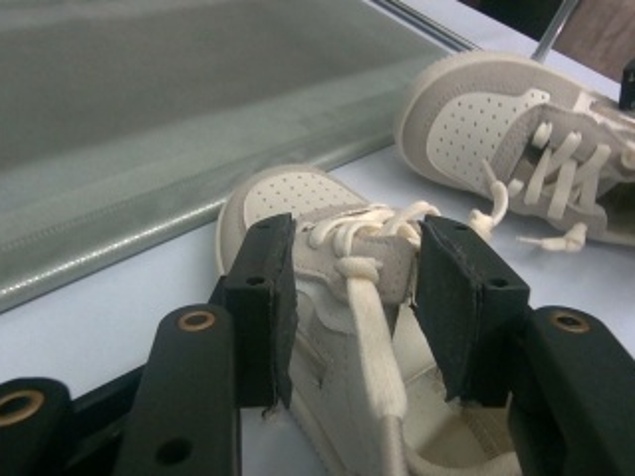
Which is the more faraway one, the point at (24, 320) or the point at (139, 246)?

point at (139, 246)

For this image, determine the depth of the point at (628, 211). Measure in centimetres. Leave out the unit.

22.3

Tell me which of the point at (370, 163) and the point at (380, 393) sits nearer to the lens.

point at (380, 393)

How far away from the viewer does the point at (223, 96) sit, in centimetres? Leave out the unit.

27.0

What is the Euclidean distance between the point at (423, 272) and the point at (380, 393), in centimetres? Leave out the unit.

3.4

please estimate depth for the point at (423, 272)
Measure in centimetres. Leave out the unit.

10.3

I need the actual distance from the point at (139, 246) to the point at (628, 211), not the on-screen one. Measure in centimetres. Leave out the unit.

24.2

